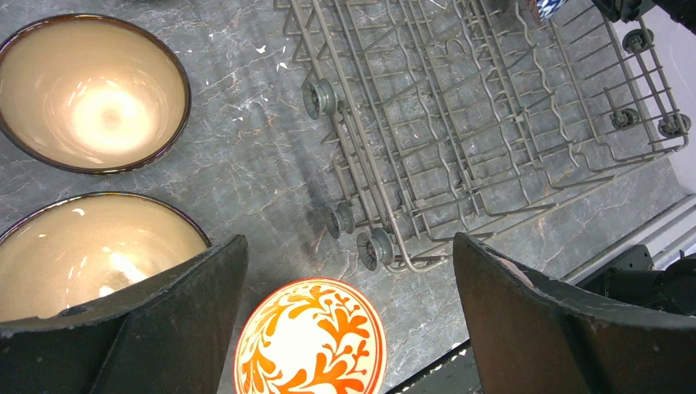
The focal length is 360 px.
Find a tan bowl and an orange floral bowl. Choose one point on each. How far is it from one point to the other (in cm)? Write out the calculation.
Tan bowl: at (95, 89), depth ≈ 27.0 cm
Orange floral bowl: at (313, 341), depth ≈ 30.0 cm
Difference in the image plane ≈ 26.2 cm
Depth difference = 30.0 − 27.0 = 3.0 cm
Distance = √(difference in the image plane² + depth difference²) = √(26.2² + 3.0²) = 26.4 cm
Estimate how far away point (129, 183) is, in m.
0.281
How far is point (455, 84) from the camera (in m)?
0.420
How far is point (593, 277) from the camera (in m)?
0.458
